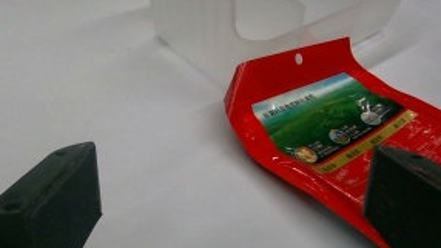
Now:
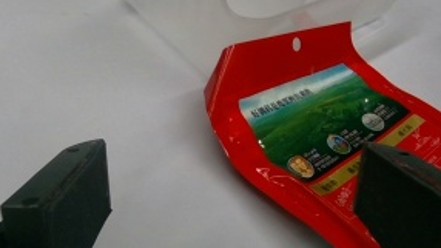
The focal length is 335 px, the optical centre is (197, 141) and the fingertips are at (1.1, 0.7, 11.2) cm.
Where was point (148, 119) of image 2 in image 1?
[181, 125]
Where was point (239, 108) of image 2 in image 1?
[253, 111]
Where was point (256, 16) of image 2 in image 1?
[262, 38]
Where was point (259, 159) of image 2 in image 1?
[271, 150]
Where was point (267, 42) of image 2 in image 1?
[273, 58]
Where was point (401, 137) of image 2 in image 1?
[396, 129]
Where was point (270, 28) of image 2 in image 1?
[276, 47]
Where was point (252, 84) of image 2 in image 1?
[263, 92]
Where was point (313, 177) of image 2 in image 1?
[316, 162]
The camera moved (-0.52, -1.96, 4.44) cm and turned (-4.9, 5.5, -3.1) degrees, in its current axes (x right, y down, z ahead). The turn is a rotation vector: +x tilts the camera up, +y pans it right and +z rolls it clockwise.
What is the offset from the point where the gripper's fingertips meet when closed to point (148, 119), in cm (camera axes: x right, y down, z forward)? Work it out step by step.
Same point in image 1: (181, 125)
Lens distortion: small
Without the rotation = (181, 125) rotated by (4.9, -5.5, 3.1) degrees = (150, 94)
Parallax in y = 94 - 119 = -25 px
Pixels from centre = 94 - 141 = -47 px
Depth = (focal length * move down - pixels from centre * move ahead) / parallax = (335 * (-1.96) - (-47) * 4.44) / (-25) = (-656.6 - (-208.68)) / (-25) = -447.92 / (-25) = 17.9 cm
Right of the camera = (x - centre x) * depth / focal length = (148 - 197) * 17.9 / 335 = -2.6 cm
Down from the camera = (y - centre y) * depth / focal length = (119 - 141) * 17.9 / 335 = -1.2 cm
From the fingertips = (right, down, depth) - fingertips = (-2.6, -1.2, 17.9) - (1.1, 0.7, 11.2) = (-3.7, -1.9, 6.7) cm
Is that point where the fingertips would close? no
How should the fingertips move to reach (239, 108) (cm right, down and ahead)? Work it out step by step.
Same point in image 1: (253, 111)
Lens distortion: small
Without the rotation = (253, 111) rotated by (4.9, -5.5, 3.1) degrees = (223, 85)
Parallax in y = 85 - 108 = -23 px
Pixels from centre = 85 - 141 = -56 px
Depth = (focal length * move down - pixels from centre * move ahead) / parallax = (335 * (-1.96) - (-56) * 4.44) / (-23) = (-656.6 - (-248.64)) / (-23) = -407.96 / (-23) = 17.7 cm
Right of the camera = (x - centre x) * depth / focal length = (239 - 197) * 17.7 / 335 = 2.2 cm
Down from the camera = (y - centre y) * depth / focal length = (108 - 141) * 17.7 / 335 = -1.7 cm
From the fingertips = (right, down, depth) - fingertips = (2.2, -1.7, 17.7) - (1.1, 0.7, 11.2) = (1.1, -2.4, 6.5) cm
Is that point where the fingertips would close? no
